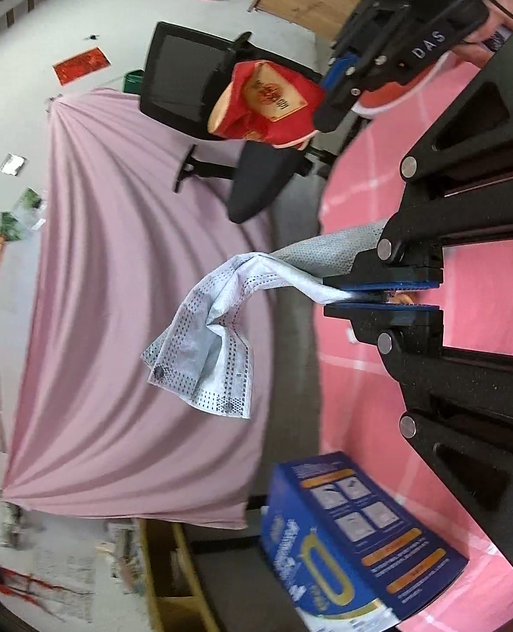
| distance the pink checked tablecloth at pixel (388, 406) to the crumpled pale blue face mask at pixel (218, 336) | 17 centimeters |
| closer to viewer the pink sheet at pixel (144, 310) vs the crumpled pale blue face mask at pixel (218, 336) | the crumpled pale blue face mask |
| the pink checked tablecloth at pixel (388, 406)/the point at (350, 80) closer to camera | the point at (350, 80) |
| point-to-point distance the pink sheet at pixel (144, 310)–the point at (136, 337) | 10 centimeters |
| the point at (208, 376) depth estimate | 13 centimeters |
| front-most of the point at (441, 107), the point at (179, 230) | the point at (441, 107) |
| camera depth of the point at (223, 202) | 99 centimeters |
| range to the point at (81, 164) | 82 centimeters |
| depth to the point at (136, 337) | 87 centimeters |
